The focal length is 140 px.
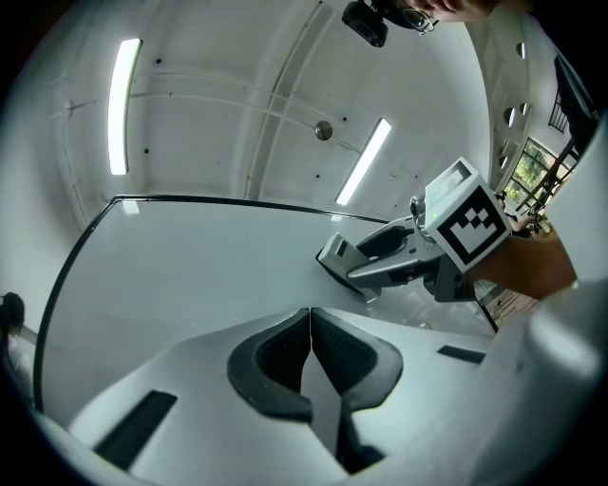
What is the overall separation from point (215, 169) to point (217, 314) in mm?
2052

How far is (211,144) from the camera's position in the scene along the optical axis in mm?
1330

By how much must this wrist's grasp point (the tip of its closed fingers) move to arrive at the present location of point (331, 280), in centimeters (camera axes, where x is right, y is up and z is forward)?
(3.5, -1.4, 12.8)

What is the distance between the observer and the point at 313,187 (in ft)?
8.10

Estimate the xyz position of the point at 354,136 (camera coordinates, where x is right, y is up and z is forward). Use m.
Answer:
(0.818, 1.755, 2.009)

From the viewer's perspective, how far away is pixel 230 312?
0.476 ft

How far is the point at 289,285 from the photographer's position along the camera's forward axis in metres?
0.20

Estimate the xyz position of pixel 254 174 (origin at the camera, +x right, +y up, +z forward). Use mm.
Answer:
(-686, 893, 1745)

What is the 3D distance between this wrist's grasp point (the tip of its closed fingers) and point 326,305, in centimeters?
10.1

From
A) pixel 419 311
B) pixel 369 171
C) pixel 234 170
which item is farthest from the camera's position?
pixel 369 171

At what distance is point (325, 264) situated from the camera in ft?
0.66

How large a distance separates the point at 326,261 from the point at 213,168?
205.4cm

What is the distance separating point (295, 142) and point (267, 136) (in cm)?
47.9

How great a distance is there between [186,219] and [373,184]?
3533 mm

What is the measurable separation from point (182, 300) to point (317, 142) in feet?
7.80

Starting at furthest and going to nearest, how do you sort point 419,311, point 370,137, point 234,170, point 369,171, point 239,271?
point 369,171, point 234,170, point 370,137, point 419,311, point 239,271

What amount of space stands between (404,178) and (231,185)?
158.31 inches

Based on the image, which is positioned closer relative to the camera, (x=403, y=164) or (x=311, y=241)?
(x=311, y=241)

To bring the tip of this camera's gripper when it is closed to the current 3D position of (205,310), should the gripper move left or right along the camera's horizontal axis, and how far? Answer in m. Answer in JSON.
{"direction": "left", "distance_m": 0.122}

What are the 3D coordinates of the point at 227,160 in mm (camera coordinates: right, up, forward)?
(-999, 1029, 1560)

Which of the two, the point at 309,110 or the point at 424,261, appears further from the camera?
the point at 309,110

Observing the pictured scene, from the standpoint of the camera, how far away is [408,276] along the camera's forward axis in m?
0.14

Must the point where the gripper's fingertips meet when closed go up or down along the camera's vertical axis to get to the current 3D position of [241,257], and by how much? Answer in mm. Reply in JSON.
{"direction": "up", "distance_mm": 28}

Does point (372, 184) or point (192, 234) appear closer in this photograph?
point (192, 234)

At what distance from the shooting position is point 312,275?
231mm

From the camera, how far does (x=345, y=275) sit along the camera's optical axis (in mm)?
201

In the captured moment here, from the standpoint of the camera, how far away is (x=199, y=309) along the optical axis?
0.431 ft
